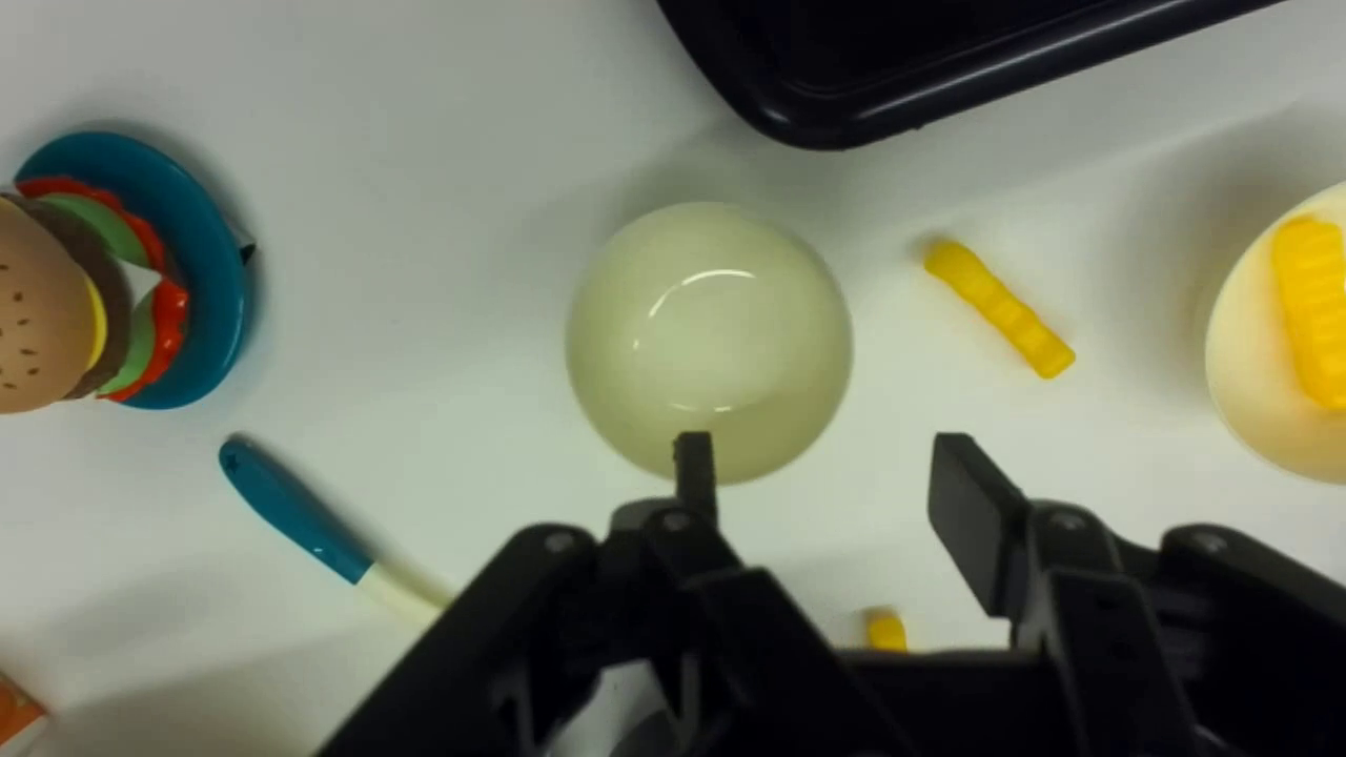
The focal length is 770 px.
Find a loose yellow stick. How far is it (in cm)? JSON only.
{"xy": [999, 309], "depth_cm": 22.9}
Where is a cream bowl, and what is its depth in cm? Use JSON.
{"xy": [1258, 367], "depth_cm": 22.0}
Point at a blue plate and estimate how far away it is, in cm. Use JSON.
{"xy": [195, 357], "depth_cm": 27.9}
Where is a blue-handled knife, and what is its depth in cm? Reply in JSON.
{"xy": [293, 509], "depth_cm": 29.3}
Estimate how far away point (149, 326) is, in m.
0.266
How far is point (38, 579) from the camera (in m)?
0.335
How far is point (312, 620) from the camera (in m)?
0.319
